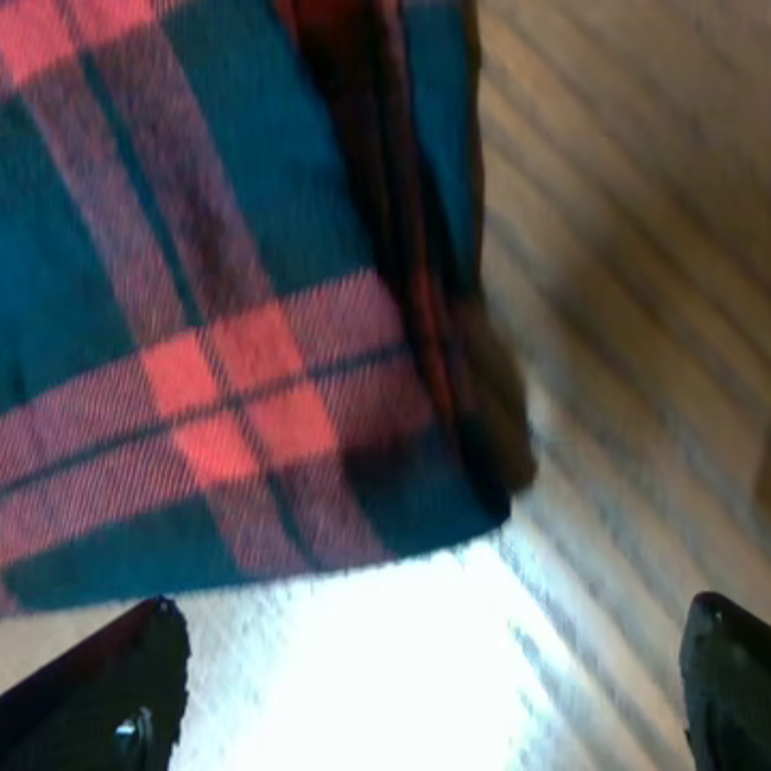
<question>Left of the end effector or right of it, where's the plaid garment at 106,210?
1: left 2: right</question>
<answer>1</answer>
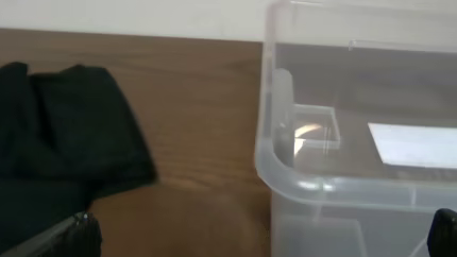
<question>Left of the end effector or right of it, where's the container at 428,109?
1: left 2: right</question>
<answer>2</answer>
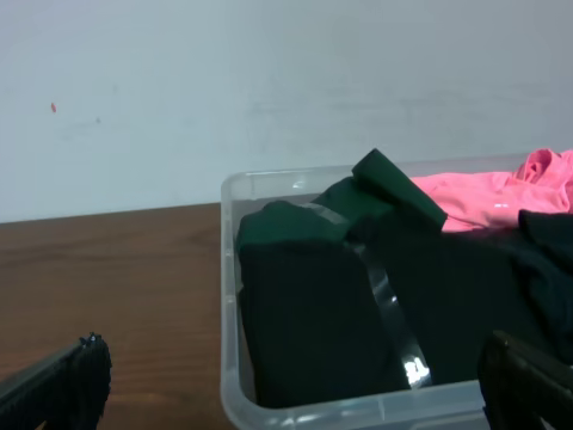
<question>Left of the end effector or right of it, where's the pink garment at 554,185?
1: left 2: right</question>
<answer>2</answer>
